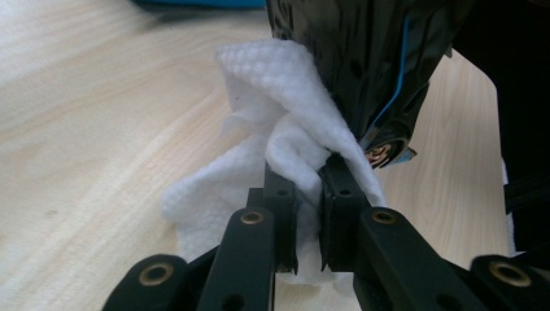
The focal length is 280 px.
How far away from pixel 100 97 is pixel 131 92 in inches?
0.57

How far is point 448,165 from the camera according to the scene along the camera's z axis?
231 millimetres

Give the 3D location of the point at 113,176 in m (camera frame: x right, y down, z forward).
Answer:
(-0.070, 0.009, 0.121)

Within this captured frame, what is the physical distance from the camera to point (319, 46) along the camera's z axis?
3.13 inches

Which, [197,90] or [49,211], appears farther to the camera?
[197,90]

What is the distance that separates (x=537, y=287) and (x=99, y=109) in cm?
16.3

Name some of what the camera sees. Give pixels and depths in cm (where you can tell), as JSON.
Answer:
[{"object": "crumpled white paper towel", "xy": [286, 130], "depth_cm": 8.9}, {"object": "toy car", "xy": [362, 58]}]

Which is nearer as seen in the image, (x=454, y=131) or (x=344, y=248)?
(x=344, y=248)

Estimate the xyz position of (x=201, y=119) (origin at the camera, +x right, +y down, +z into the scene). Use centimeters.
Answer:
(-4.0, -2.0, 15.4)

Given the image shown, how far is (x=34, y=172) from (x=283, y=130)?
10.1cm

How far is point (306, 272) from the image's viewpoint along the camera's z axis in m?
0.093

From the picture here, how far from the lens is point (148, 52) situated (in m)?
0.163

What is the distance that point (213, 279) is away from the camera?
0.052m

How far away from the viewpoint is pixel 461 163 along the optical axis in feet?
0.785

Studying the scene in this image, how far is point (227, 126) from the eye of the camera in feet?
0.510

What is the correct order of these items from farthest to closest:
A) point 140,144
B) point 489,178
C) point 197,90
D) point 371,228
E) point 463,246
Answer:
1. point 489,178
2. point 463,246
3. point 197,90
4. point 140,144
5. point 371,228

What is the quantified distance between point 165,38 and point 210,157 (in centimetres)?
8.7

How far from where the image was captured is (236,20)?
0.697 ft
